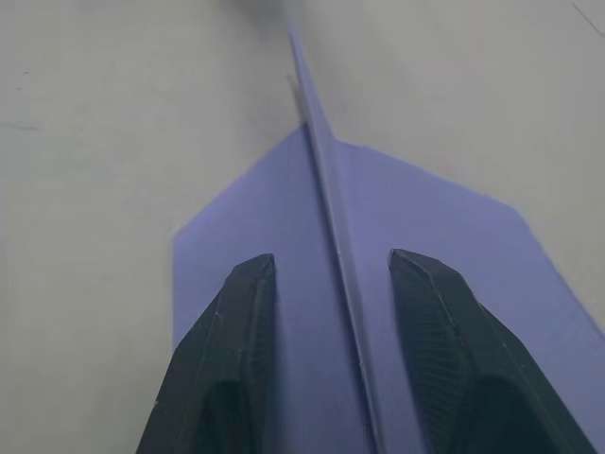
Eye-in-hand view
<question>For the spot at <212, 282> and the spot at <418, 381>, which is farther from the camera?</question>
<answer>the spot at <212, 282></answer>
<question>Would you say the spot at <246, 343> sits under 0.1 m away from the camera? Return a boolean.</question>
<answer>true</answer>
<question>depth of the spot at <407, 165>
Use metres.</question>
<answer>approx. 0.133 m</answer>
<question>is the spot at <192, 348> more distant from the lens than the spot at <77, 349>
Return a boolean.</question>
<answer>false</answer>
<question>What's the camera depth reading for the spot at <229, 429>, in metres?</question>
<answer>approx. 0.064 m</answer>
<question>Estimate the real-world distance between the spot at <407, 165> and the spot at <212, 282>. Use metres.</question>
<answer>approx. 0.079 m</answer>
